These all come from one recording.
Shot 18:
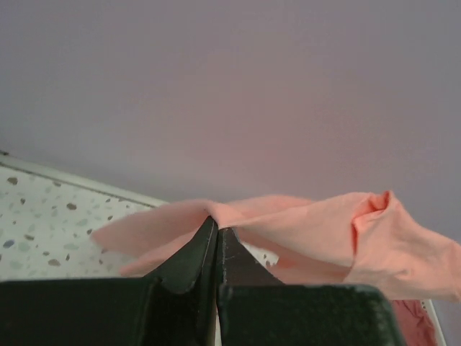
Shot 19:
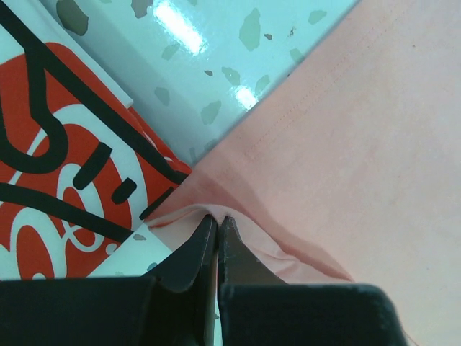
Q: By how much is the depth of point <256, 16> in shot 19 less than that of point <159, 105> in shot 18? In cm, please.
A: 29.0 cm
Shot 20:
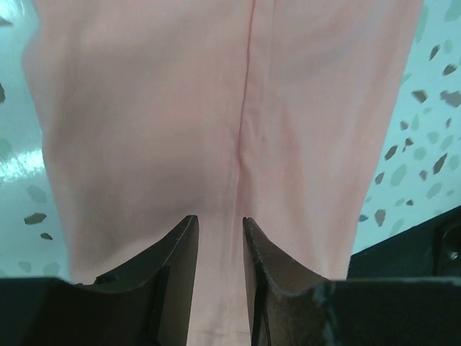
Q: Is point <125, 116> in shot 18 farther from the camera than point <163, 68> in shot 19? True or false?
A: True
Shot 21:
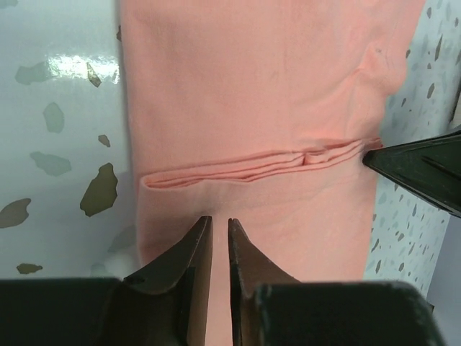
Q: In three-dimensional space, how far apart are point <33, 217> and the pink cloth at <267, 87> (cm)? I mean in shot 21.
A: 13.0 cm
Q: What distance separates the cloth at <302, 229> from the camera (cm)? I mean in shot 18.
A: 17.0 cm
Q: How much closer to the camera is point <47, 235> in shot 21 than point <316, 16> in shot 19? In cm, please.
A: 5.0 cm
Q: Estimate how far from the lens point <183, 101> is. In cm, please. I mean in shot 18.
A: 44.7 cm
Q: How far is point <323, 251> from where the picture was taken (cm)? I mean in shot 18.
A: 17.6 cm
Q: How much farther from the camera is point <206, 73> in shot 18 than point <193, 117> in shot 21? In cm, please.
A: 27.1 cm
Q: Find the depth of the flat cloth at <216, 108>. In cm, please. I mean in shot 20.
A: 16.1 cm
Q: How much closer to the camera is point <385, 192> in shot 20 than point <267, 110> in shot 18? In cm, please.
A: 21.2 cm
